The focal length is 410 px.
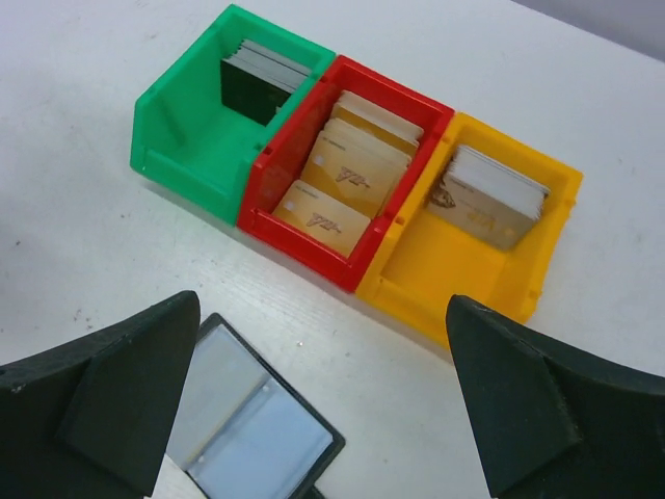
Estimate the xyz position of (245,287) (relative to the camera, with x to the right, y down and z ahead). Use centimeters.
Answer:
(-7.7, 3.6, 37.4)

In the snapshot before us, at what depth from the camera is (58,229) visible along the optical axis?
1.269 feet

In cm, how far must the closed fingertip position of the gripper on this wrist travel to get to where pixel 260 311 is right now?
22.8

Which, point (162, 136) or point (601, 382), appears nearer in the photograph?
point (601, 382)

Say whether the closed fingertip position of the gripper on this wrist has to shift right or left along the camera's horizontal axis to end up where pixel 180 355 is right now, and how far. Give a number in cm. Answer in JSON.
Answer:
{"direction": "left", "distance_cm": 4.5}

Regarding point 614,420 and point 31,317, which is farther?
point 31,317

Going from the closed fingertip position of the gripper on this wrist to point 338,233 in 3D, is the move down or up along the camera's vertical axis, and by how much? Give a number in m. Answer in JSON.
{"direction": "up", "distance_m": 0.033}

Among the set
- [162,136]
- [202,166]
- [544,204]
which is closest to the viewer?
[544,204]

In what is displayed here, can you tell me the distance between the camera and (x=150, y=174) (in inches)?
14.89

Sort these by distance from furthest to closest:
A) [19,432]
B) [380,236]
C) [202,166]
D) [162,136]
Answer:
[202,166] > [162,136] > [380,236] > [19,432]

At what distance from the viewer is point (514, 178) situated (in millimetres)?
357

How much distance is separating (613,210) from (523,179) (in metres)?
0.137

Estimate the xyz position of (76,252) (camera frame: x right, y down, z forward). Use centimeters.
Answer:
(-23.8, 0.4, 38.0)

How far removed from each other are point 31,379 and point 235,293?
1.003ft

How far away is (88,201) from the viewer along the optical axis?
39.8 cm

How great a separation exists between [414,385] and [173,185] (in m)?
0.279

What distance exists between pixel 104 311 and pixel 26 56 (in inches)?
12.73

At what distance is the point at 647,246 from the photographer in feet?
1.319

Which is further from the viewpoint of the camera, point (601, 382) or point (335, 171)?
point (335, 171)

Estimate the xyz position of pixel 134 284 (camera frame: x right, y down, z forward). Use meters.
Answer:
(-0.179, 0.033, 0.371)

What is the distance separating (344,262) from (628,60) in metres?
0.447

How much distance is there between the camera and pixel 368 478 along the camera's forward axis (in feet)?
1.057

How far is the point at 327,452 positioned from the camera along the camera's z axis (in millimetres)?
323

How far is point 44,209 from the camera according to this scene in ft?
1.291

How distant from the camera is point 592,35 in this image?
500 millimetres

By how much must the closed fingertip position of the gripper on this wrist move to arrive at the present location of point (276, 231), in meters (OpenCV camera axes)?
(-0.042, -0.033, 0.198)
